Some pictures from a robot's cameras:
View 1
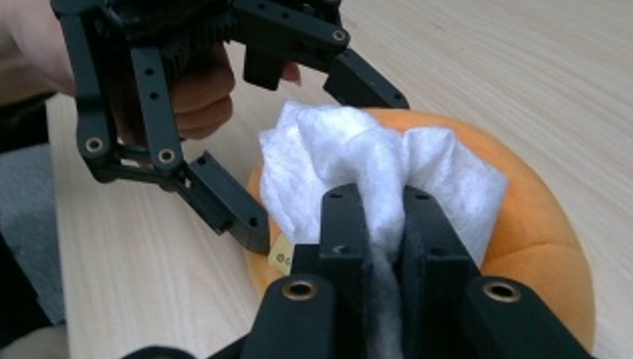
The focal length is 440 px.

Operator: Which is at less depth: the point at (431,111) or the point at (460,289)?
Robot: point at (460,289)
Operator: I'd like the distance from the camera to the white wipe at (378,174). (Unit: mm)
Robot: 97
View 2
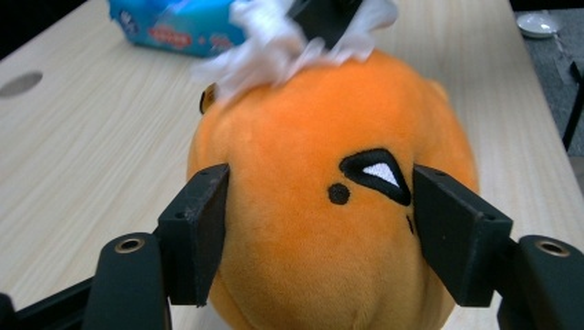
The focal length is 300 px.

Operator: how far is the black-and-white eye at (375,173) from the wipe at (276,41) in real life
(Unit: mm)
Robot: 57
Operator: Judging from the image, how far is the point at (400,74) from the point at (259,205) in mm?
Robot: 74
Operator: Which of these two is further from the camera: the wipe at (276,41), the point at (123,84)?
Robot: point at (123,84)
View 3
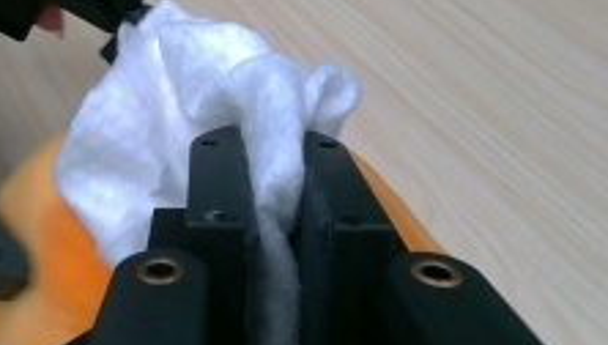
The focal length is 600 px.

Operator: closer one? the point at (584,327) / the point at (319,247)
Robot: point at (319,247)
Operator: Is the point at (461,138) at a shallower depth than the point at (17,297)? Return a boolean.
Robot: false
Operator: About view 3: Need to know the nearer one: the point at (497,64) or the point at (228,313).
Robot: point at (228,313)
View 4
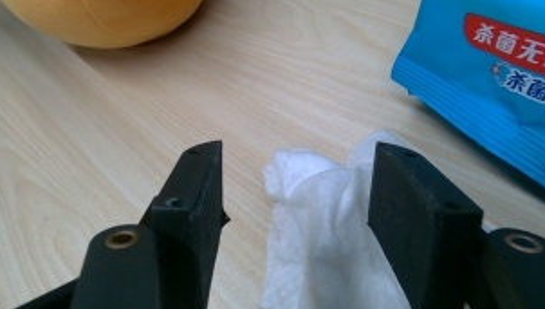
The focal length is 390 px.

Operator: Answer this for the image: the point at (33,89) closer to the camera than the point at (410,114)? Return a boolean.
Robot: false
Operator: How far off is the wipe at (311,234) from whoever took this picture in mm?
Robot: 137
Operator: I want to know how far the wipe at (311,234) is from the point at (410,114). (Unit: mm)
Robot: 75
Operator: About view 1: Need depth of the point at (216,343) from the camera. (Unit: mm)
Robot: 212
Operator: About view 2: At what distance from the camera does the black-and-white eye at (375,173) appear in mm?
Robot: 84
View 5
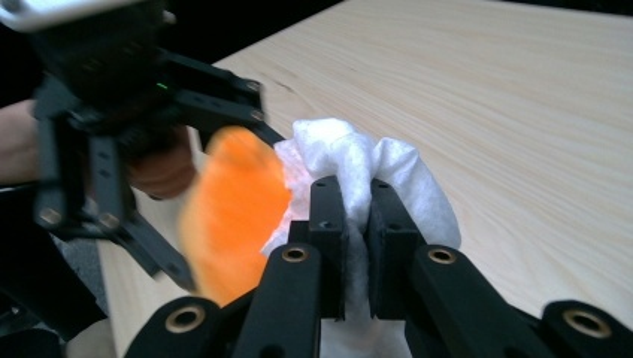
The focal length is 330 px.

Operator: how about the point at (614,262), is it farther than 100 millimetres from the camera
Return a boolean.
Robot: true
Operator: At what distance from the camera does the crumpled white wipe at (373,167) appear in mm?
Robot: 105
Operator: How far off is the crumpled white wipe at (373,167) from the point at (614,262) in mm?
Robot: 186
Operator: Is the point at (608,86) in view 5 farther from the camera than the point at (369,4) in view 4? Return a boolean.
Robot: true
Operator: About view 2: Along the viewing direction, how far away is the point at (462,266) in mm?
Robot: 70
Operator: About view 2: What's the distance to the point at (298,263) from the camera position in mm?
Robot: 77
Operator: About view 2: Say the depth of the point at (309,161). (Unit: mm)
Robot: 83
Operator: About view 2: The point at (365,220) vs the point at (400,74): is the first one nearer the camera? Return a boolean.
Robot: true
